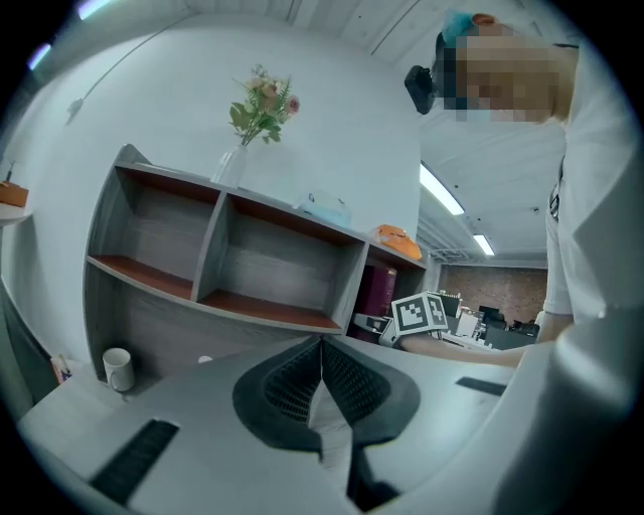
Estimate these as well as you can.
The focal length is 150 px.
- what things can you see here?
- shelf, flowers in a vase, white mug, orange item, clear bluish item, dark red upright item, black and white marker cube, person, ceiling lights
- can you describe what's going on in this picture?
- a gripper is pointed at a grey desk shelf with mostly empty compartments, set against a white wall. there are flowers in a vase and an orange item on top, and a white mug sits at the lower left. a person in a white top with a blurred face is on the right, with an office area and a brick wall behind.
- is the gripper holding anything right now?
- no, it looks empty
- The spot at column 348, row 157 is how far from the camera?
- 485 millimeters
